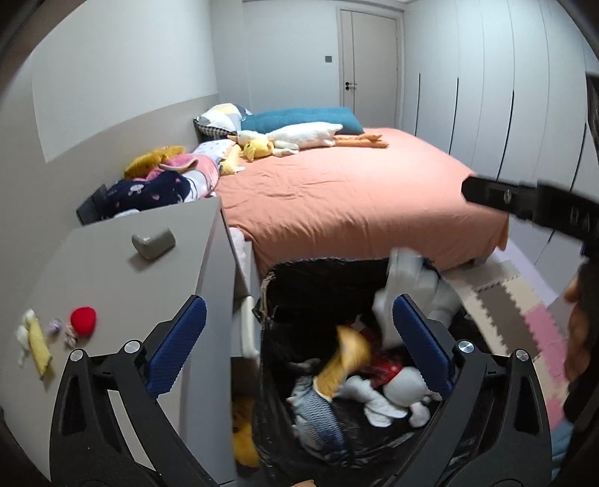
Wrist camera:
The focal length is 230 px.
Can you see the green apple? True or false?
false

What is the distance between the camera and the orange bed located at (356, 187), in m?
1.056

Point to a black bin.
(330, 260)

